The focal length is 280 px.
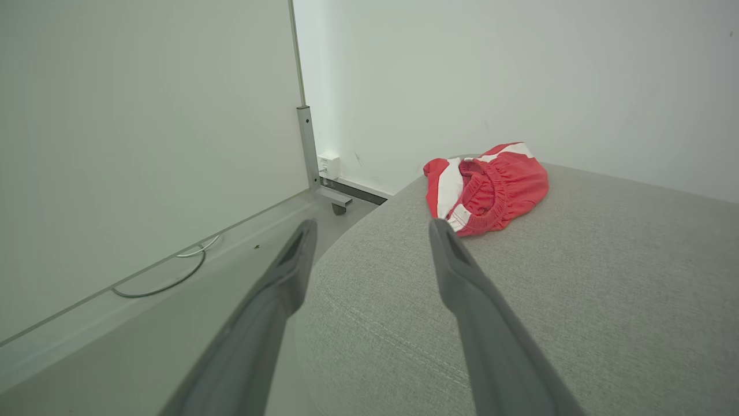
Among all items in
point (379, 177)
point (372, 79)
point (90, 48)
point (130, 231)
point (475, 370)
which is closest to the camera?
point (475, 370)

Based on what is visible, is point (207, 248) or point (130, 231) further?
point (207, 248)

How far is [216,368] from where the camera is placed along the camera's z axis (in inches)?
2.21

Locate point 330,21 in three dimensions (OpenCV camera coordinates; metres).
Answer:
(-0.126, -0.637, 0.864)

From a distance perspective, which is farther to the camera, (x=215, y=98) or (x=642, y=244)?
(x=215, y=98)

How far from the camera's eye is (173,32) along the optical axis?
1.918ft

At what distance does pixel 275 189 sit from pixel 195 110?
0.33 m

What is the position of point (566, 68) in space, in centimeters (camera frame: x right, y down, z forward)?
(42.3, -33.2, 58.0)

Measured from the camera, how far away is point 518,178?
394mm

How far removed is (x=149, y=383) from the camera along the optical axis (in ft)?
1.73

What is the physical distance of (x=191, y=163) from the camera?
2.319 ft

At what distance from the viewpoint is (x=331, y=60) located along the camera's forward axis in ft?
3.03

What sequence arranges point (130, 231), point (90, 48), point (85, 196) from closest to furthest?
point (90, 48), point (85, 196), point (130, 231)

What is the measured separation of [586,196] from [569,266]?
0.16 metres

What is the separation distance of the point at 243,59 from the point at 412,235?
2.277ft

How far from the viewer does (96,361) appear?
1.849 feet

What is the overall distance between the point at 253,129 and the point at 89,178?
0.40 metres

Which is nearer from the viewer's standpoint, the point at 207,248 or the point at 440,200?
the point at 440,200

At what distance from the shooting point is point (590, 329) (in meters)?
0.23

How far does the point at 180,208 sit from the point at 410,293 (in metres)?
0.70

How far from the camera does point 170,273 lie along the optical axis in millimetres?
802

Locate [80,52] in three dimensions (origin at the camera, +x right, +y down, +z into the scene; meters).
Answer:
(-0.546, -0.321, 0.482)

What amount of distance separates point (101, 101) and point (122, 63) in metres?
0.09
